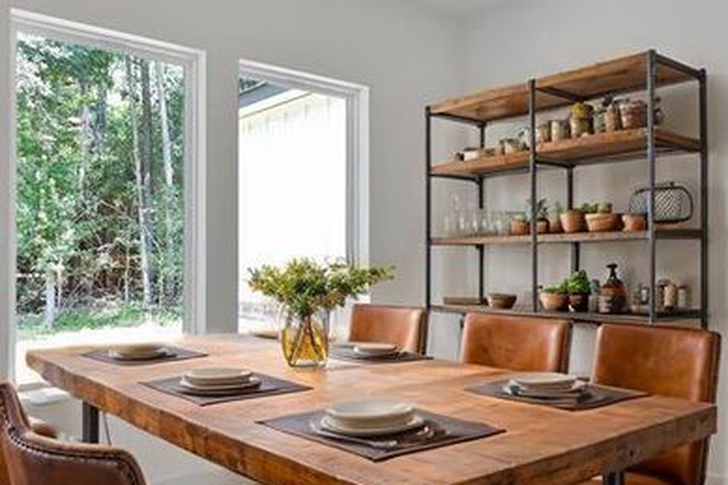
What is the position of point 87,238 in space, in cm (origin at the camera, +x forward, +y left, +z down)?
(370, 128, -1)

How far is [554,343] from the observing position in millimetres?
2438

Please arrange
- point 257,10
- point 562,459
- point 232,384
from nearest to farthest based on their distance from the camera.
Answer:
point 562,459
point 232,384
point 257,10

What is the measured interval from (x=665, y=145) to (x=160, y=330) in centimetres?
272

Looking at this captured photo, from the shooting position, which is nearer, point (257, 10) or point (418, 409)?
point (418, 409)

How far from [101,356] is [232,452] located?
1.39 m

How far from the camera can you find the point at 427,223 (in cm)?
459

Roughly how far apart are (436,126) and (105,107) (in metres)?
2.07

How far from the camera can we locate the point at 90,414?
2.61 m

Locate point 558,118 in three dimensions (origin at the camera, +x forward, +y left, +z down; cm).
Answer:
(420, -119, -74)

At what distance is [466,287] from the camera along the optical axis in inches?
191

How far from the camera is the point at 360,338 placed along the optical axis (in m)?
3.34

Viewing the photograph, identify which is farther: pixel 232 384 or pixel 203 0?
pixel 203 0

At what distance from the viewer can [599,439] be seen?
1.35 metres

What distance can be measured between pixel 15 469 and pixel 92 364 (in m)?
1.50

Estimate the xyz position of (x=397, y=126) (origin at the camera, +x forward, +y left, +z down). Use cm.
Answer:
(470, -25, -75)

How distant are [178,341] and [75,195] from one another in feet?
3.46

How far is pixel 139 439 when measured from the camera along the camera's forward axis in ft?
11.9

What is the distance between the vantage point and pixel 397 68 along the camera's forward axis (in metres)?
4.70

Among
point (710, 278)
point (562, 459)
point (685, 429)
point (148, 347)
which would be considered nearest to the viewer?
point (562, 459)

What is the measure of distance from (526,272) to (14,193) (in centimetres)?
273

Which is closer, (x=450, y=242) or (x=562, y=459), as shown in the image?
(x=562, y=459)

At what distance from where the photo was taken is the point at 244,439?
1.45m
